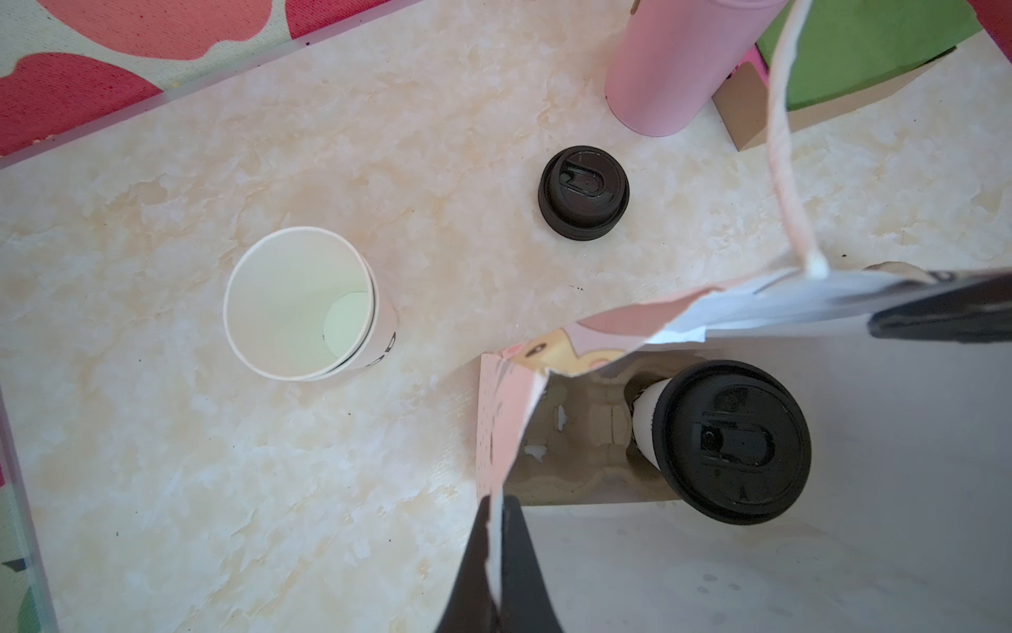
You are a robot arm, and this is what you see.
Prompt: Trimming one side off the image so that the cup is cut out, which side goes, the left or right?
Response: Left.

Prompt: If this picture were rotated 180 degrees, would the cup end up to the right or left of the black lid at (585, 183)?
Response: Right.

